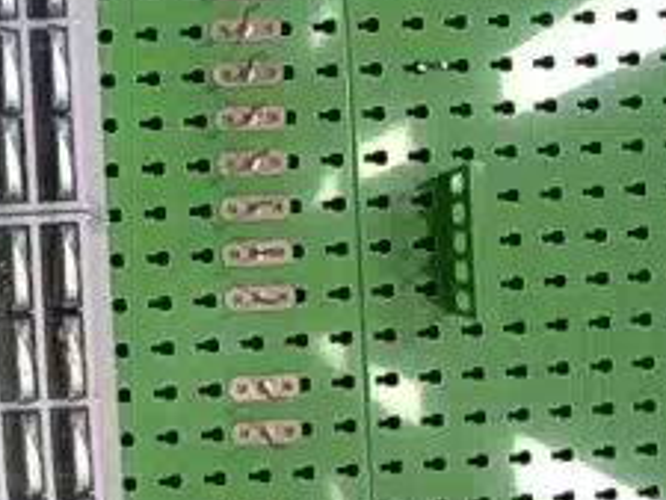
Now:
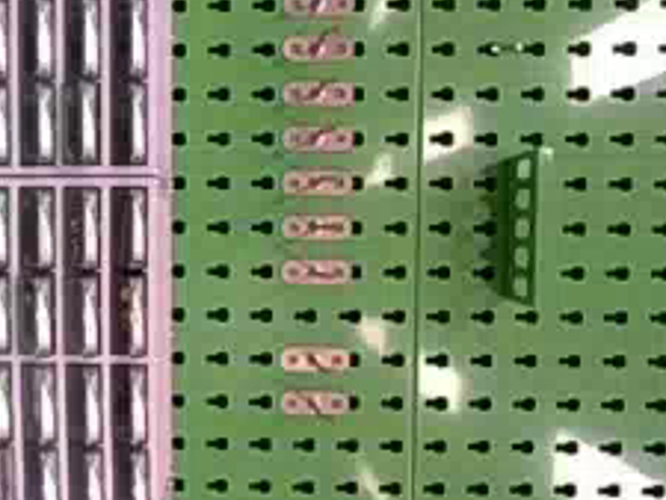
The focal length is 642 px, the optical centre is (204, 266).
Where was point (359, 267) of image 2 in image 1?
[303, 291]
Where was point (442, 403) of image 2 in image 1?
[395, 423]
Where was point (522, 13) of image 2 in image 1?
[444, 31]
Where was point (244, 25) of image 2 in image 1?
[172, 53]
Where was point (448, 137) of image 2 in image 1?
[382, 155]
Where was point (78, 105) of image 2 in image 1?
[0, 141]
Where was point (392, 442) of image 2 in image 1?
[348, 466]
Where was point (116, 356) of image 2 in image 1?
[55, 400]
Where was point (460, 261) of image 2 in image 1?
[402, 279]
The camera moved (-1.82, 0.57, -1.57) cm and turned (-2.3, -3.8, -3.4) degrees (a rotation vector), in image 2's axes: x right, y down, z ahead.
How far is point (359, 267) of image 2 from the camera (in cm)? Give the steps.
In image 1: (303, 291)
Lens distortion: small
Without the rotation = (303, 291) rotated by (2.3, 3.8, 3.4) degrees = (346, 273)
Disparity in x = 346 - 359 = -13 px
Pixels from centre = 346 - 204 = 142 px
Depth = (focal length · move right - pixels from centre · move ahead) / disparity = (642 · (-1.82) - 142 · (-1.57)) / (-13) = (-1168.44 - (-222.94)) / (-13) = -945.5 / (-13) = 72.7 cm
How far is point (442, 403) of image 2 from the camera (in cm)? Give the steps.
In image 1: (395, 423)
Lens distortion: small
Without the rotation = (395, 423) rotated by (2.3, 3.8, 3.4) degrees = (431, 411)
Disparity in x = 431 - 442 = -11 px
Pixels from centre = 431 - 204 = 227 px
Depth = (focal length · move right - pixels from centre · move ahead) / disparity = (642 · (-1.82) - 227 · (-1.57)) / (-11) = (-1168.44 - (-356.39)) / (-11) = -812.05 / (-11) = 73.8 cm
